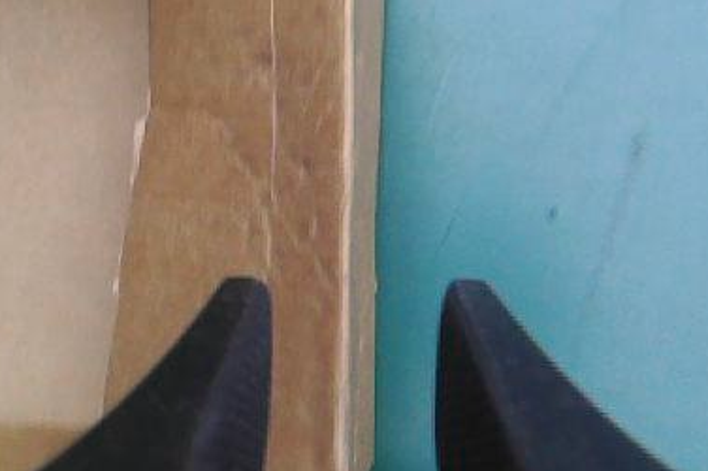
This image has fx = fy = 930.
Prompt: I need the approach-axis distance from the fingertips to the faintly ribbed brown board box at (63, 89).
Response: 23.0 centimeters

Prompt: what sideways move puts the gripper in line with the faintly ribbed brown board box?
Response: 10.8 centimeters to the left

